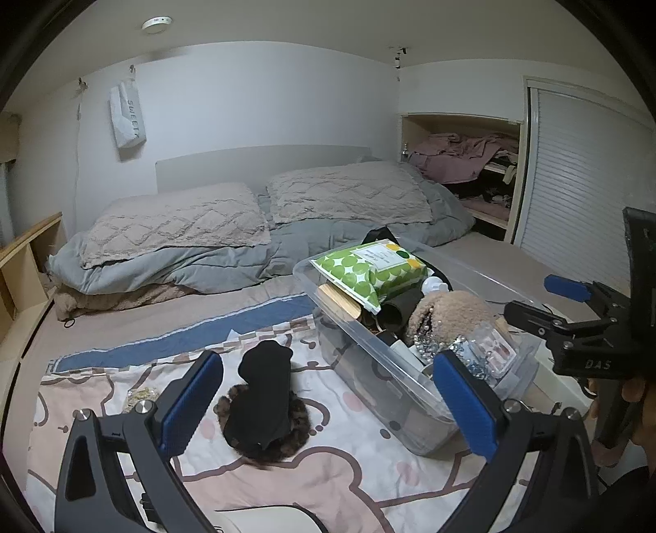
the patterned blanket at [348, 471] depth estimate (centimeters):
28.7
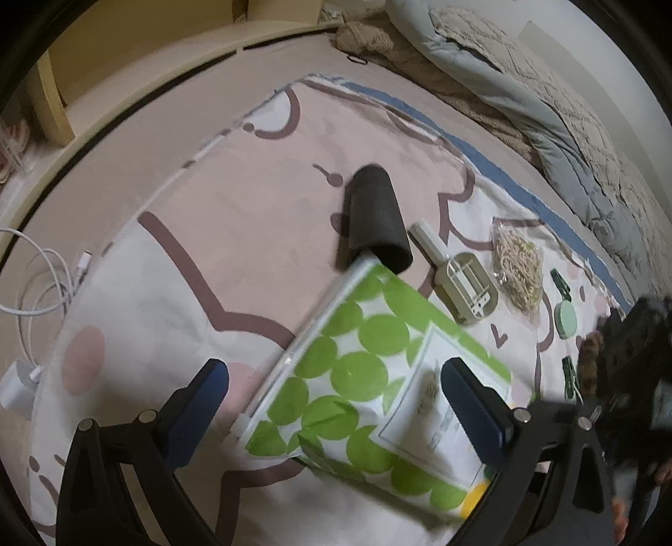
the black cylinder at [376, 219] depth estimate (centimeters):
16.9
